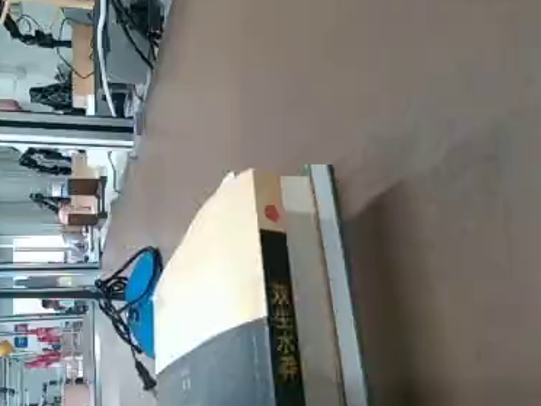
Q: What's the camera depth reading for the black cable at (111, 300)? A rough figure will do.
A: Maybe 735 millimetres.
